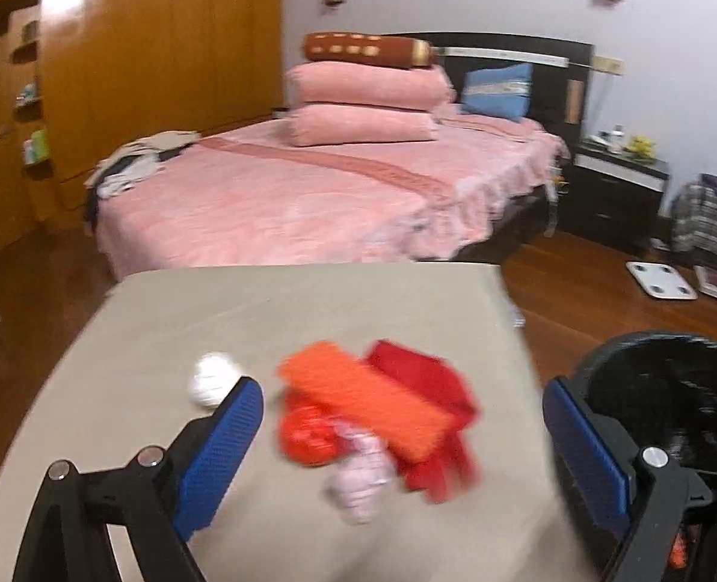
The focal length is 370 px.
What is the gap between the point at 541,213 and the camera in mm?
1541

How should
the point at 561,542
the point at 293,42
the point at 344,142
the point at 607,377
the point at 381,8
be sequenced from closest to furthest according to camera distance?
the point at 561,542 < the point at 607,377 < the point at 344,142 < the point at 381,8 < the point at 293,42

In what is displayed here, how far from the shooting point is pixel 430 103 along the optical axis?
1.31 metres

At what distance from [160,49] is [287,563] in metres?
3.38

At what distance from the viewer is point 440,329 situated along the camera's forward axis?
40.2 centimetres

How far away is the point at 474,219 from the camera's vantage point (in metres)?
1.09

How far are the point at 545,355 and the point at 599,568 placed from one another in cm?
95.0

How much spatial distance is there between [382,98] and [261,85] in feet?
8.06

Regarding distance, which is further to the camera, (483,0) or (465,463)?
(483,0)

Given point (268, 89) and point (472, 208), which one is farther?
point (268, 89)

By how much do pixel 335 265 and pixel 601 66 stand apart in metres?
1.99

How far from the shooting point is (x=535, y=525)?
205 mm

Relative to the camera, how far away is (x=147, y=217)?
0.88 meters

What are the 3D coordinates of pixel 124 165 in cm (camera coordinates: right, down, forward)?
(-105.9, -53.8, 133.3)

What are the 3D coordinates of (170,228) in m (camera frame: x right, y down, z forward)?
(-0.451, -0.145, 0.791)

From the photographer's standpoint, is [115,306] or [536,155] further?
[536,155]

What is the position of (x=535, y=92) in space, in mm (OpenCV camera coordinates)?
(973, -1132, 1700)

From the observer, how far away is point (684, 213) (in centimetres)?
123.7

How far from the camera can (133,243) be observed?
864mm

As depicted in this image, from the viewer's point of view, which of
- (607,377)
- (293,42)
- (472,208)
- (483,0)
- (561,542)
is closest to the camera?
(561,542)

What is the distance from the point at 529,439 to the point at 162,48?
134.27 inches

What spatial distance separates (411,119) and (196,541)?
4.806 ft

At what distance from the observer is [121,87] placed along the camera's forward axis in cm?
216.4
